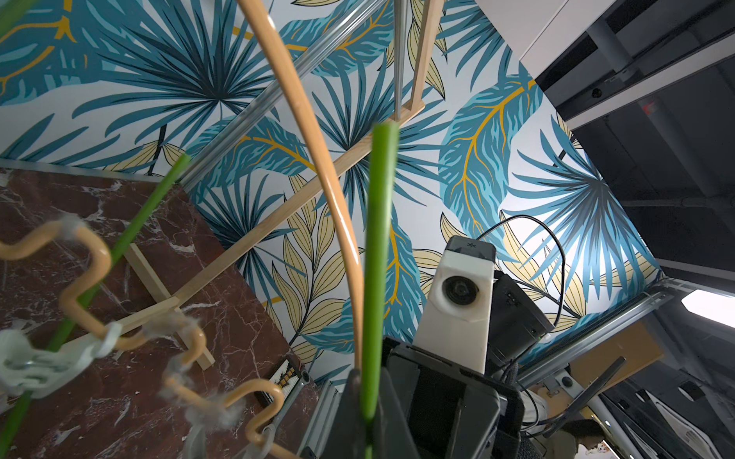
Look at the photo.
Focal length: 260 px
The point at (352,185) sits 762mm from the camera.
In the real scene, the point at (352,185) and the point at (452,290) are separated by 624mm, point to point.
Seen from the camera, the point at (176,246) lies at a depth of 632mm.
